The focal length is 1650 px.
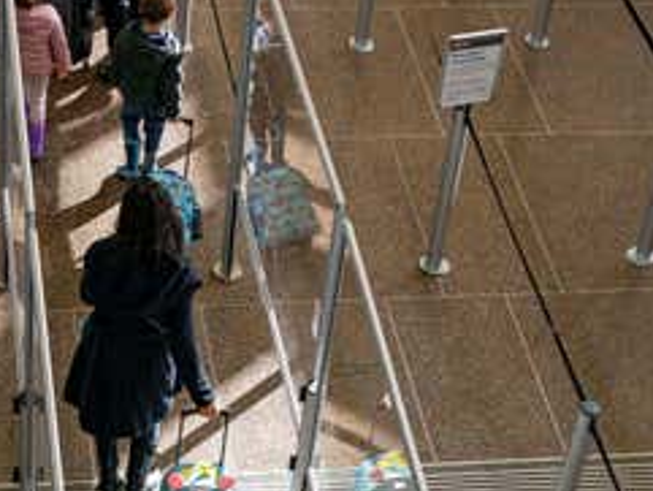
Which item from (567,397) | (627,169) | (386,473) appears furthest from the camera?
(627,169)

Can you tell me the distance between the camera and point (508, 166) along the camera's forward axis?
774 cm

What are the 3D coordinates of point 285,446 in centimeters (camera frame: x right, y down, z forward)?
(-15, 74, 612)

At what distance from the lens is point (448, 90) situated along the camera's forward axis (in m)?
6.44

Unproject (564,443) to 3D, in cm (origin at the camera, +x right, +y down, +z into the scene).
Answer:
(91, 76, 645)

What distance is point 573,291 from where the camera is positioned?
7134mm

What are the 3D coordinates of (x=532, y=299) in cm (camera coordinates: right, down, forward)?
(86, 23, 706)

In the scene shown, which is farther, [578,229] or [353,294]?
[578,229]

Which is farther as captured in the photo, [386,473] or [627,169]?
[627,169]

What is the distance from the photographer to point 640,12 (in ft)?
29.1

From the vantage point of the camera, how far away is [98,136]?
7.51 metres

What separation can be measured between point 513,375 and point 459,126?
1017mm

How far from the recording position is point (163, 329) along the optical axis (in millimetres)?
5413

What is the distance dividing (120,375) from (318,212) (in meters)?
0.87

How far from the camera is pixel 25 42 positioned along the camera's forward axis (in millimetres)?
6847

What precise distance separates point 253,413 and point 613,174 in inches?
94.2

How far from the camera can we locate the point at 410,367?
665 cm

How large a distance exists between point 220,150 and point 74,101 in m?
0.81

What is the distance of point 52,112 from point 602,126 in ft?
8.60

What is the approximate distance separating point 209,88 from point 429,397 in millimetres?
2048

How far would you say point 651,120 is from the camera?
8123 millimetres

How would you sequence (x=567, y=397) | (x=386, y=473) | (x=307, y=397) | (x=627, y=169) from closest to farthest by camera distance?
(x=386, y=473) < (x=307, y=397) < (x=567, y=397) < (x=627, y=169)

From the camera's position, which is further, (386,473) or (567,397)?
(567,397)
